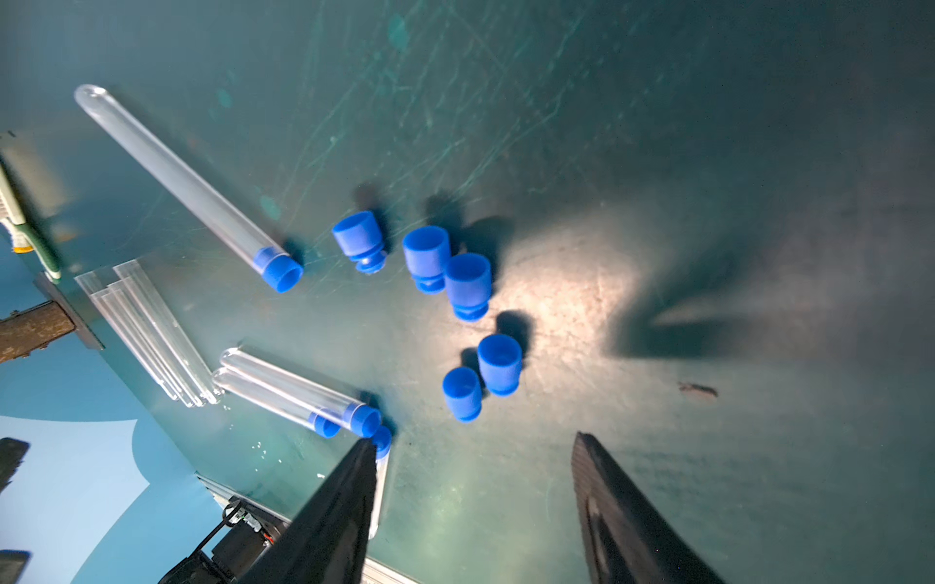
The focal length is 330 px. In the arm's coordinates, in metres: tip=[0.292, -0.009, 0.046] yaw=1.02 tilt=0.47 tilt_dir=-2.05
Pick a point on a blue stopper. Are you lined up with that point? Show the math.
Blue stopper: pixel (358, 236)
Going straight down, the gripper lands at: (505, 389)
Gap right in the picture ≈ -0.059 m
Gap up in the picture ≈ 0.045 m
Picture right, in the arm's axes = (cos(yaw), sin(yaw)) = (cos(1.02), sin(1.02)) = (0.523, 0.852)
Picture up, in the arm's axes = (-sin(yaw), cos(yaw)) = (-0.852, 0.523)
Move = gap right × picture right + gap up × picture up = -0.059 × (0.523, 0.852) + 0.045 × (-0.852, 0.523) = (-0.069, -0.027) m
Goal = tip + move = (0.292, -0.009) + (-0.069, -0.027) = (0.223, -0.036) m
Length of the move = √((-0.069)² + (-0.027)²) = 0.074 m
Lined up (within 0.02 m)? 0.074 ≥ 0.02, so no
